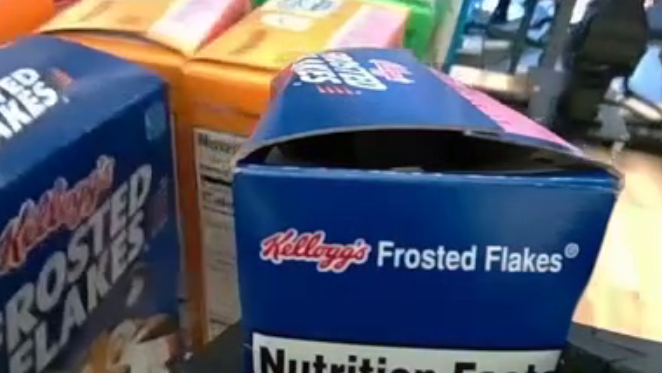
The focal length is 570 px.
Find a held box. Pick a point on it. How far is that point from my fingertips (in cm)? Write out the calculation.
Where the fingertips would meet: at (362, 327), depth ≈ 11.0 cm
Held box: at (418, 286), depth ≈ 6.7 cm
Forward = object depth − fingertip depth = 6.7 − 11.0 = -4.3 cm
Right of the fingertips ≈ 0.3 cm
Down from the fingertips ≈ -1.2 cm
Straight-line distance = √(forward² + right² + down²) = √((-4.3)² + 0.3² + (-1.2)²) = 4.5 cm
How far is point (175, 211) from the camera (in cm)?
15.5
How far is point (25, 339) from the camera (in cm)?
10.7
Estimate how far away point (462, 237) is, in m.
0.07
